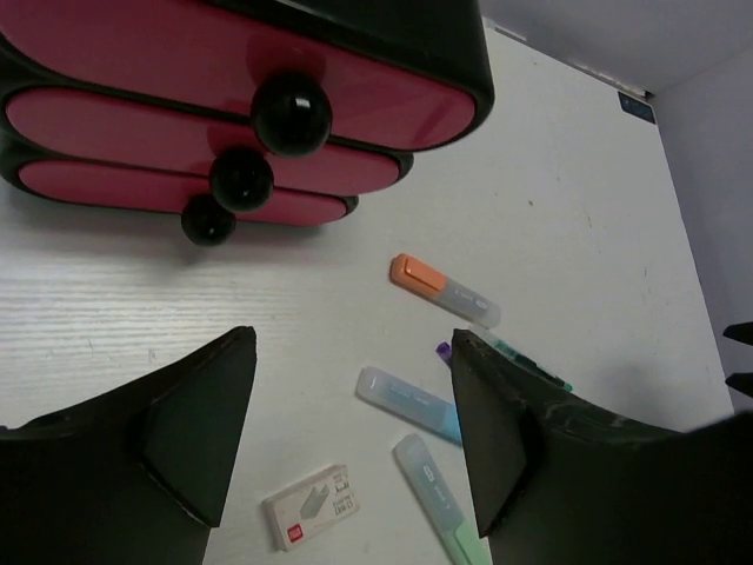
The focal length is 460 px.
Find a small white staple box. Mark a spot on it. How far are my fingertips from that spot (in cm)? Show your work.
Where the fingertips would meet: pixel (351, 339), depth ≈ 14.9 cm
Small white staple box: pixel (312, 505), depth ≈ 28.3 cm
Forward = object depth - fingertip depth = 28.3 - 14.9 = 13.4 cm
Right of the fingertips ≈ -2.9 cm
Down from the fingertips ≈ 11.8 cm
Total distance = √(forward² + right² + down²) = √(13.4² + (-2.9)² + 11.8²) = 18.1 cm
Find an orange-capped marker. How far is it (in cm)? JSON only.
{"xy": [414, 276], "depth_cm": 36.9}
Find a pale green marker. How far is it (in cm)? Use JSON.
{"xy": [459, 536], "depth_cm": 35.2}
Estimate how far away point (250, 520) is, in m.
0.276
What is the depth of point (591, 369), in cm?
49.9
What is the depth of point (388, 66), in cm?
17.1
